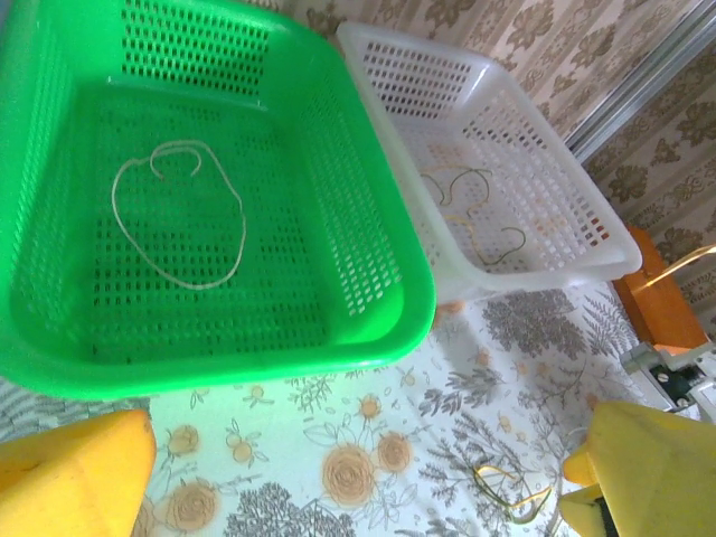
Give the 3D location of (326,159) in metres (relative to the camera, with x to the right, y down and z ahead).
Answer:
(-0.035, -0.107, 0.424)

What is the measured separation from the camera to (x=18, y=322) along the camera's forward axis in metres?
0.205

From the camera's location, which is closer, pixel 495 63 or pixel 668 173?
pixel 495 63

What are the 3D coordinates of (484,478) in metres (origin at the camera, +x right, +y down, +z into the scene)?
(0.101, 0.171, 0.354)

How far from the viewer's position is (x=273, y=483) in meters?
0.288

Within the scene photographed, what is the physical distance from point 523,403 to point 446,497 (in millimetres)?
130

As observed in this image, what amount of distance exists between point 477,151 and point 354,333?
385 mm

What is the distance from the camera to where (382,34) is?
49.7cm

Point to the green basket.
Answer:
[369, 336]

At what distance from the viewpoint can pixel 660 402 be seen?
276mm

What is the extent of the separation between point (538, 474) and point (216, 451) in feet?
0.895

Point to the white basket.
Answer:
[582,263]

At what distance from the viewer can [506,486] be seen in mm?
358

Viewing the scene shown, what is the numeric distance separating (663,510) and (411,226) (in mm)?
273

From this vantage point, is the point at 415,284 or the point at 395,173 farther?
the point at 395,173

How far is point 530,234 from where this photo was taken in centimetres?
54.7

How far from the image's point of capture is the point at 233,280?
35.6 centimetres

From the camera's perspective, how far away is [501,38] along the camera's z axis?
1.894ft

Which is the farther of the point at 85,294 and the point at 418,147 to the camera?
the point at 418,147
